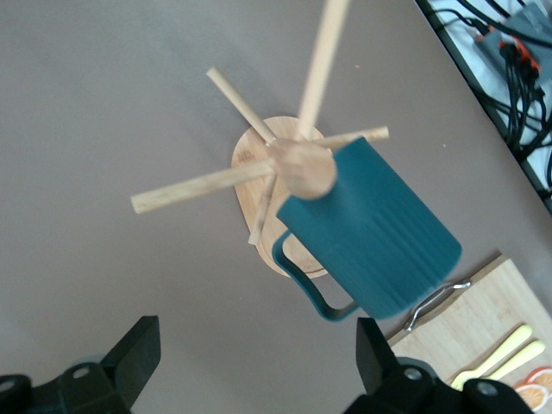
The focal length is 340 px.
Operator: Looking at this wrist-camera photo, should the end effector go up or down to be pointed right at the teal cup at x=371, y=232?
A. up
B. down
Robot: A.
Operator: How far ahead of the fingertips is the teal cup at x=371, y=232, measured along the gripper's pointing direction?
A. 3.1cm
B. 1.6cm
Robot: A.
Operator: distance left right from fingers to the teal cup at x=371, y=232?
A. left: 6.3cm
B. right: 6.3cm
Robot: B.
